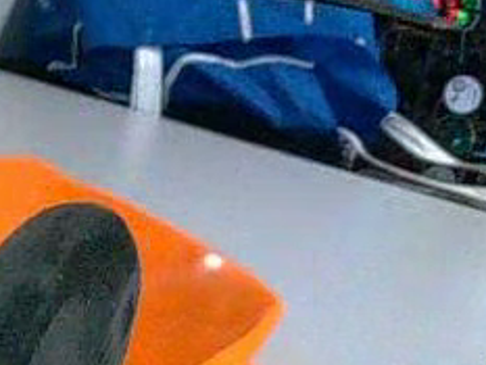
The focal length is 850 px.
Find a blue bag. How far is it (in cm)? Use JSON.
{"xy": [268, 69], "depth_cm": 77.1}
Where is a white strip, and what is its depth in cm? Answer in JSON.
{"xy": [190, 59], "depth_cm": 74.7}
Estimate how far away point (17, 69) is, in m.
0.828
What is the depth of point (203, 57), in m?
0.750
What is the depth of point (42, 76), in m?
0.838
